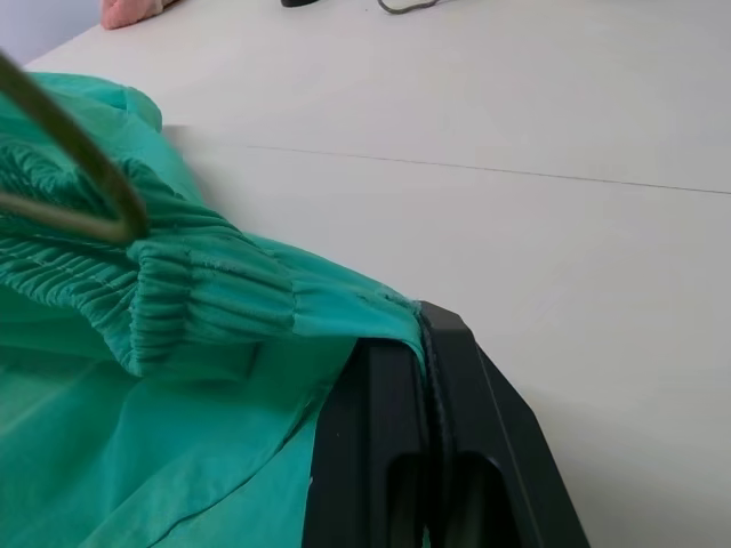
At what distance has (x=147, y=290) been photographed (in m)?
0.073

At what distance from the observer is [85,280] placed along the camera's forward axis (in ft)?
0.265

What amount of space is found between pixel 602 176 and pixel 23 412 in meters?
0.248

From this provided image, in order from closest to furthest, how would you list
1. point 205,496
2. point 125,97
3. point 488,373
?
point 488,373, point 205,496, point 125,97

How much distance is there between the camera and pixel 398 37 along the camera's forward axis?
384 mm

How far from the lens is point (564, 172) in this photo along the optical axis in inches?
8.93

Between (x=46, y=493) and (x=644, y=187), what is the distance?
0.822 feet

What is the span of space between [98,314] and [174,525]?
0.049 metres

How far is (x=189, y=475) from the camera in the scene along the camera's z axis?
3.98 inches

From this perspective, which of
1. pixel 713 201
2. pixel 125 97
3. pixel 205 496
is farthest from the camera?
pixel 125 97

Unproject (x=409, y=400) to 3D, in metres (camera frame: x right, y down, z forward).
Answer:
(0.007, 0.018, 0.064)

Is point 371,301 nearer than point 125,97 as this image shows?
Yes

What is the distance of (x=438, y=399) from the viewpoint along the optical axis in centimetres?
6.4

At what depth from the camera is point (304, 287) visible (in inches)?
3.13

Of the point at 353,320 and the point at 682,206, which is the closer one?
the point at 353,320

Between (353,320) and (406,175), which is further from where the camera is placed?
(406,175)

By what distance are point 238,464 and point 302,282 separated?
0.154ft

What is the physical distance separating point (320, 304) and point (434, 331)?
0.020 metres

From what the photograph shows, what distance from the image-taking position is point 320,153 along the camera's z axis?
284 mm

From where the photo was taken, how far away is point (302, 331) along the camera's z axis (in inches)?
3.02

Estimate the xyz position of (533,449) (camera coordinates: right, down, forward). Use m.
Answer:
(0.023, 0.023, 0.061)

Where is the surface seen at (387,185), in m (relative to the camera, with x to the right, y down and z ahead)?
(0.015, -0.049, 0.247)
